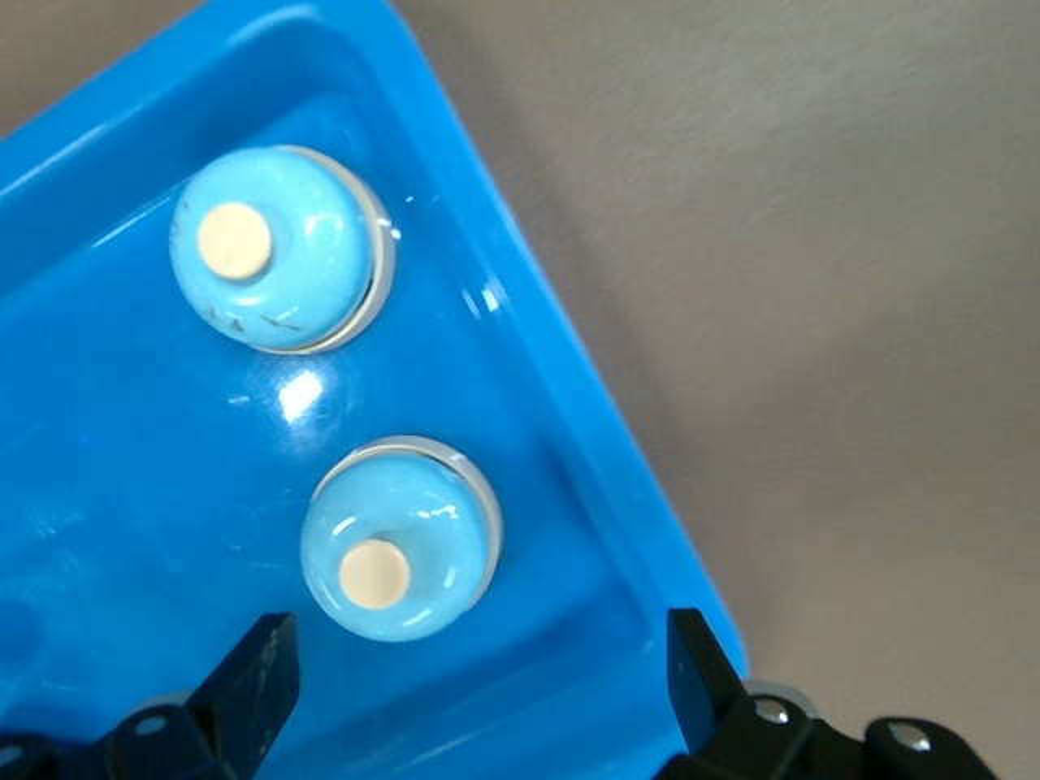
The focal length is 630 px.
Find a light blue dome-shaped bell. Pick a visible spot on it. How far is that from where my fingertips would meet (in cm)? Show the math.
Where the fingertips would meet: at (482, 621), depth ≈ 16.4 cm
Light blue dome-shaped bell: at (280, 234), depth ≈ 17.0 cm
Forward = object depth − fingertip depth = 17.0 − 16.4 = 0.6 cm
Right of the fingertips ≈ -5.5 cm
Down from the fingertips ≈ -10.3 cm
Distance = √(forward² + right² + down²) = √(0.6² + (-5.5)² + (-10.3)²) = 11.7 cm
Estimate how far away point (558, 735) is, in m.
0.207
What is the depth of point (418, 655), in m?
0.223
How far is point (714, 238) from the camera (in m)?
0.200
